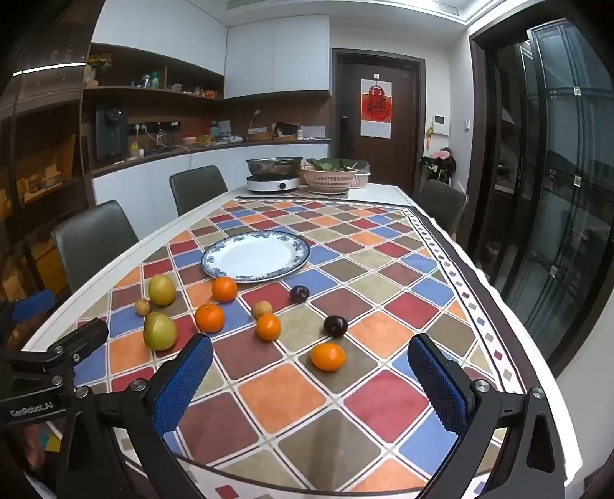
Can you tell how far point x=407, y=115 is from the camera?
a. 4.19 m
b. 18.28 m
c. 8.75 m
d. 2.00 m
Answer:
d. 2.00 m
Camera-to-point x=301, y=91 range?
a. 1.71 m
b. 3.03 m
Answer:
a. 1.71 m
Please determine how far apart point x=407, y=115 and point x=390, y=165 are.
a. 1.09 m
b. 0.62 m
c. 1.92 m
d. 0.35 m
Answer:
b. 0.62 m
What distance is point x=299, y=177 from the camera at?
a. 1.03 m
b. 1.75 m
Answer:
a. 1.03 m
